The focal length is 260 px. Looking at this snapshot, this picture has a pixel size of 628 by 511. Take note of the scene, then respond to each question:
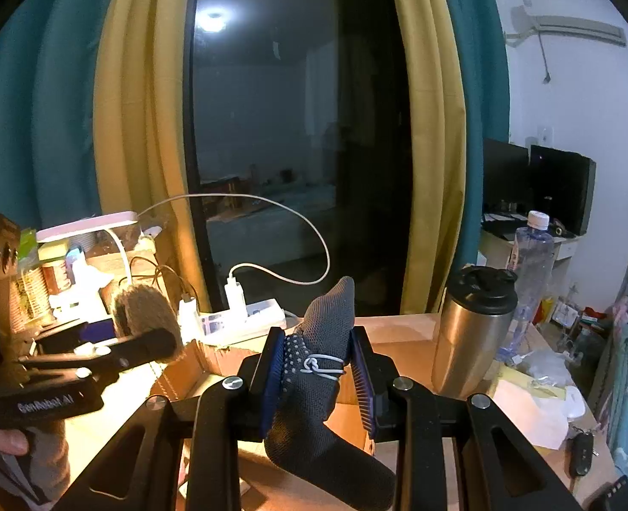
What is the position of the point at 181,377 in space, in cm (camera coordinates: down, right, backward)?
(16.7, -18.5, -30.3)

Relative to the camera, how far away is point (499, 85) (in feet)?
2.927

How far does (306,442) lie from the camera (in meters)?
0.086

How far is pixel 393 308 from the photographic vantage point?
106.2cm

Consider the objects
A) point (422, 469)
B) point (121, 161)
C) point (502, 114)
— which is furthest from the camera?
point (502, 114)

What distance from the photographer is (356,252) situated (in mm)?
987

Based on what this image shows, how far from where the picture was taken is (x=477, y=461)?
0.134ft

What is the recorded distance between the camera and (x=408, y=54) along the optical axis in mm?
609

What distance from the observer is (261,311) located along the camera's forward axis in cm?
47.2

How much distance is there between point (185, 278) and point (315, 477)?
1.862ft

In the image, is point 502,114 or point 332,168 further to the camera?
point 502,114

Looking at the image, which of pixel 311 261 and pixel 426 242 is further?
pixel 311 261

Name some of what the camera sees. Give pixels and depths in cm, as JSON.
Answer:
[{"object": "grey sock", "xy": [322, 364], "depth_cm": 10.5}]

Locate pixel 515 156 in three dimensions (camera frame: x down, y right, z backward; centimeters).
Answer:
(-55.0, 109.0, -103.8)

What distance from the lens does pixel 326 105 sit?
77.2cm

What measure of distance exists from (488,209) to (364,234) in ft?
2.425

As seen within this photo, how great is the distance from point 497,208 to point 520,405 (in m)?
1.283

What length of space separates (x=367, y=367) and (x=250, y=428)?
4.7 cm
